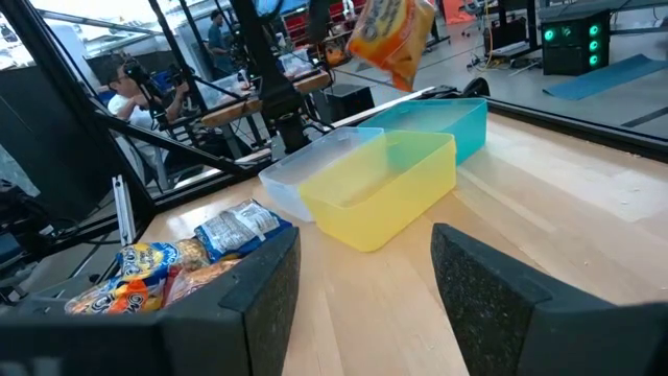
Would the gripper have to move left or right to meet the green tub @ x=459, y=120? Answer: right
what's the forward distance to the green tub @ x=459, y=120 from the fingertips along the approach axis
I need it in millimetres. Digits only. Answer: 384
